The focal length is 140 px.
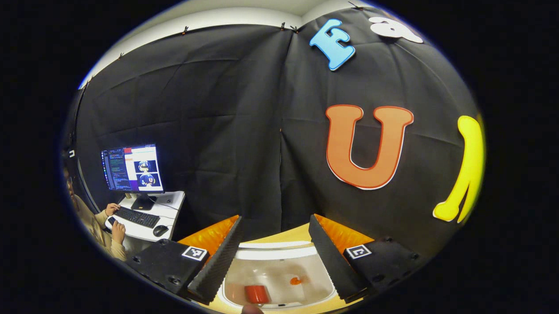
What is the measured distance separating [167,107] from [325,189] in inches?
35.76

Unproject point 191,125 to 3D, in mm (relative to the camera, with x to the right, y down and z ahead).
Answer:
(-457, -187, 625)

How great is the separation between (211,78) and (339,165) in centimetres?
75.5

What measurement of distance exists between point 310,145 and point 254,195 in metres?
0.462

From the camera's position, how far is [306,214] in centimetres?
69.5

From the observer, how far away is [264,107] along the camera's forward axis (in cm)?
66.7

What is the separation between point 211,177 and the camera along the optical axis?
2.497 feet

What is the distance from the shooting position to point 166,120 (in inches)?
21.87

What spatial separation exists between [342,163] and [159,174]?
89.4 centimetres

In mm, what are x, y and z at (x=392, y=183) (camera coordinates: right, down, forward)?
(327, 84, 307)

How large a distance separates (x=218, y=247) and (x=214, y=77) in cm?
77.8

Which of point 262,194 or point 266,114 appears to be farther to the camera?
point 262,194

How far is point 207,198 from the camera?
2.604ft

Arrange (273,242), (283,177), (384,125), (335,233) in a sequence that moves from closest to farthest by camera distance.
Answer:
(335,233)
(384,125)
(273,242)
(283,177)

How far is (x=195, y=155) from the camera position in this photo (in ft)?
2.296

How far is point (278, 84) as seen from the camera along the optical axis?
0.646 m

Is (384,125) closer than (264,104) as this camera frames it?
Yes

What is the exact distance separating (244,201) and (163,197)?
0.618m

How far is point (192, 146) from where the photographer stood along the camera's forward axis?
2.203ft

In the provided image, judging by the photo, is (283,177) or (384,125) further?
(283,177)

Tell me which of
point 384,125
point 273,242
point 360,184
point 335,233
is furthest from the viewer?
point 273,242

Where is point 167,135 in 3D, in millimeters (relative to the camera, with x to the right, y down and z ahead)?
(-609, -140, 592)

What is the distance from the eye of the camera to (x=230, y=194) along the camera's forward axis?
791mm
